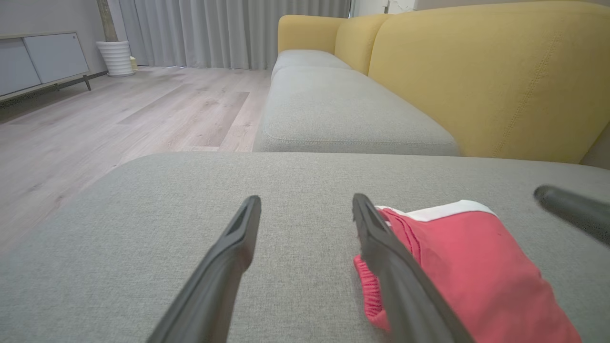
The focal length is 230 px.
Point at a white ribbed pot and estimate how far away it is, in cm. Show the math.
Location: (115, 57)
Endpoints: (104, 60), (130, 54)
Size in pixels = √((130 - 104)² + (60 - 54)²) = 27 px
Real size ≈ 28.6 cm
Depth = focal length × real size / size in pixels = 230 × 28.6 / 27 = 243.6 cm
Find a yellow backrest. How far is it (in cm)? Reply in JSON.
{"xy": [476, 72], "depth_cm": 62.5}
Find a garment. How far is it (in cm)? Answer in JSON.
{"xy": [467, 257], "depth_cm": 17.7}
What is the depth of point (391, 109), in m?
0.719
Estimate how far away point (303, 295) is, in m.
0.195
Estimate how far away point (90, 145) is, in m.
1.208
